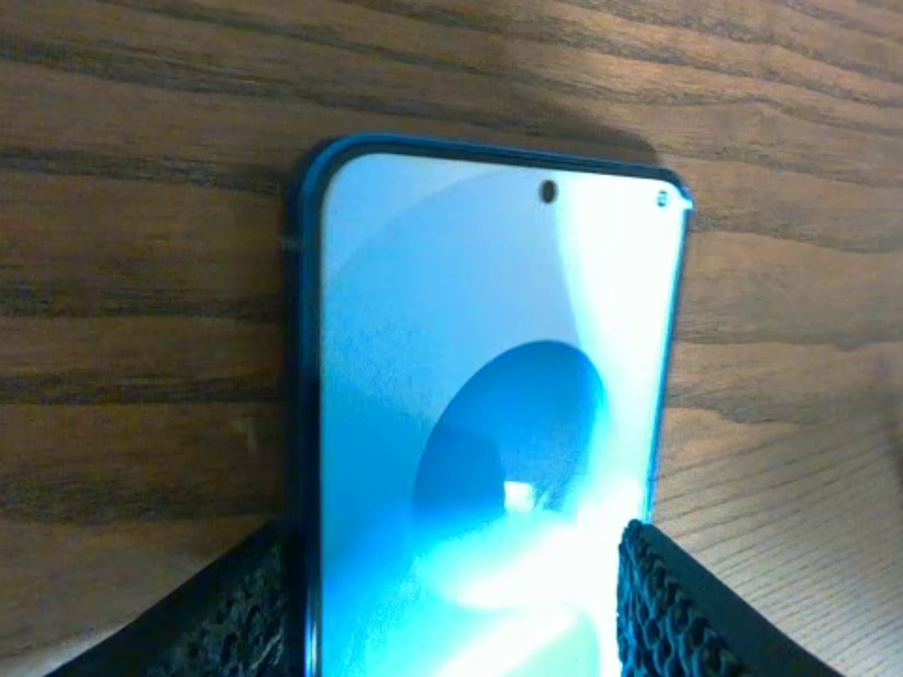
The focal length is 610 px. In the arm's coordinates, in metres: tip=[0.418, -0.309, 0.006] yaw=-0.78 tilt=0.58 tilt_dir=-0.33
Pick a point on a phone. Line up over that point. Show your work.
Phone: at (488, 256)
Going straight down, the gripper lands at: (458, 554)
Error right in the image ≈ 0.004 m
Error up in the image ≈ 0.046 m
Image right, in the arm's axes = (cos(yaw), sin(yaw)) = (cos(-0.78), sin(-0.78)) = (0.711, -0.703)
Image up, in the arm's axes = (-sin(yaw), cos(yaw)) = (0.703, 0.711)
Move = error right × image right + error up × image up = 0.004 × (0.711, -0.703) + 0.046 × (0.703, 0.711) = (0.035, 0.030) m
Target = tip + move = (0.418, -0.309) + (0.035, 0.030) = (0.453, -0.279) m
Length of the move = √(0.035² + 0.030²) = 0.046 m
Lined up to begin with (within 0.02 m)? 0.046 ≥ 0.02, so no
